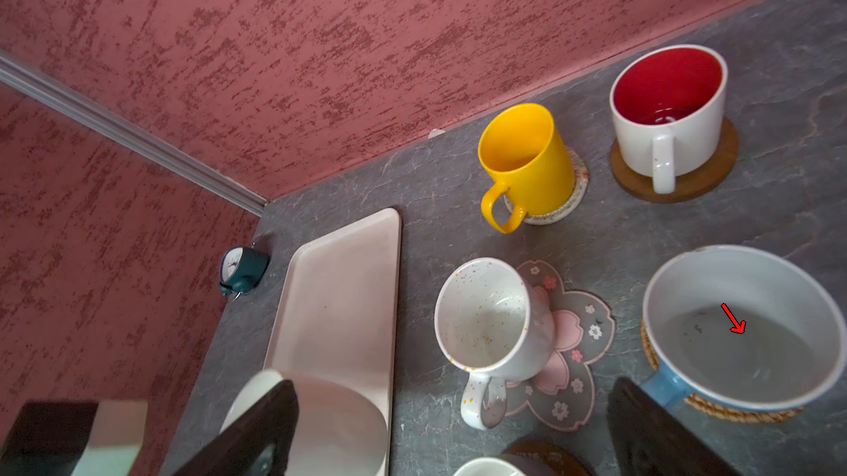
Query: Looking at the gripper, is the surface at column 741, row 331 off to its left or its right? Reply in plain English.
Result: From what I can see, right.
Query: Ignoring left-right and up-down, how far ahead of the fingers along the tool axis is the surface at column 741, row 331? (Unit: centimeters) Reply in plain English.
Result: 11.8 centimetres in the pointing direction.
